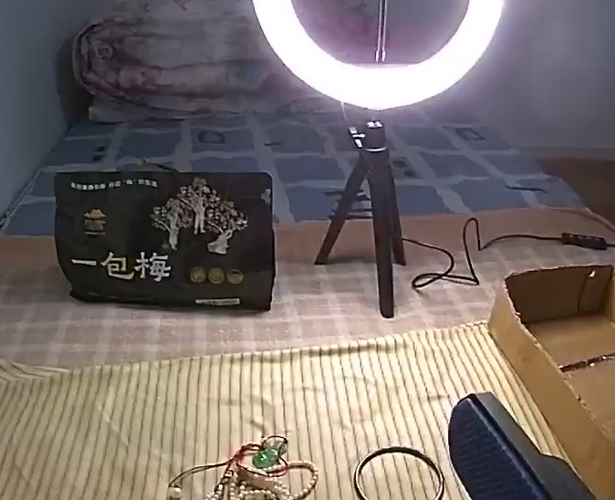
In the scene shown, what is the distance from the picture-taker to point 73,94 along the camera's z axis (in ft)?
4.20

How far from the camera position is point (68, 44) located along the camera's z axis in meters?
1.24

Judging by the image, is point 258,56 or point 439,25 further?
point 258,56

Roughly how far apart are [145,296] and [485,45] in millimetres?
453

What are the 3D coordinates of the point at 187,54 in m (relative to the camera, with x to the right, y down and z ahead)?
(-0.266, -0.451, 1.217)

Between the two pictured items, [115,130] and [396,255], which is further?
[115,130]

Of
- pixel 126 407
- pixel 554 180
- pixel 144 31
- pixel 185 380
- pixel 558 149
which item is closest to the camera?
pixel 126 407

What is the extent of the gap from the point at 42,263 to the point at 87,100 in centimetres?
82.7

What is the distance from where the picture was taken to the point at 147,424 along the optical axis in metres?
0.45

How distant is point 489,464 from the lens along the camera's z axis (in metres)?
0.10

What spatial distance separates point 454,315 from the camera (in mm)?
613

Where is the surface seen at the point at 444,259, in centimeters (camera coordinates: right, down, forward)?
(17.9, 1.3, 71.9)

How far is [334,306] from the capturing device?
2.045 ft

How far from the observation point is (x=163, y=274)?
23.00 inches

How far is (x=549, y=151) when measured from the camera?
2.10 meters

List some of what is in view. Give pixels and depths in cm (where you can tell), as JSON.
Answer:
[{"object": "green pendant", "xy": [265, 460], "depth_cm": 42.6}, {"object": "cable", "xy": [484, 250]}, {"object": "dark bangle", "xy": [399, 480]}, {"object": "black snack bag", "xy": [164, 241], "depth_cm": 57.8}, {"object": "tripod", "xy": [379, 22]}]

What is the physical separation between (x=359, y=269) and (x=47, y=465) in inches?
16.87

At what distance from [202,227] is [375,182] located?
7.49 inches
